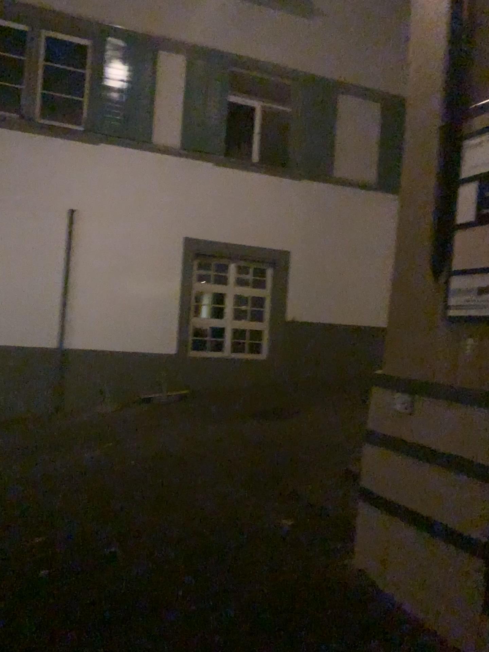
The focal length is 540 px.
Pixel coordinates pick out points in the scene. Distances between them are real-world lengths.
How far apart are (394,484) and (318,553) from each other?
0.76 meters

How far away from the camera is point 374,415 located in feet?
10.9

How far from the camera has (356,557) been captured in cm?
329

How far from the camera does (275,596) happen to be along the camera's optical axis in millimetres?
3010

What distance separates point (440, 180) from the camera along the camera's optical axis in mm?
3021

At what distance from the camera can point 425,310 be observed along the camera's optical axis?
306cm

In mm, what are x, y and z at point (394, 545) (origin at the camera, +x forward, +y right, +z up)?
(3029, 843, -1261)

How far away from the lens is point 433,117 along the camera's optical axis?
3154 millimetres

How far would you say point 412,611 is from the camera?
112 inches

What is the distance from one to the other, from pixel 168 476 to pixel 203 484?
0.39 meters

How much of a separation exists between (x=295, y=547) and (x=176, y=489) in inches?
56.0

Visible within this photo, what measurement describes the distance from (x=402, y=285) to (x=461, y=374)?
68 centimetres

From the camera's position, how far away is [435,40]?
10.5 feet

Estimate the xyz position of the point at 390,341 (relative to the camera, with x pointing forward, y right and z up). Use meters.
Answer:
(3.28, 0.88, -0.14)

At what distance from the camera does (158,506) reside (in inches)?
169

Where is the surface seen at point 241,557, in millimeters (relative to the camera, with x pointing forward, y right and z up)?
(3441, -10, -1513)
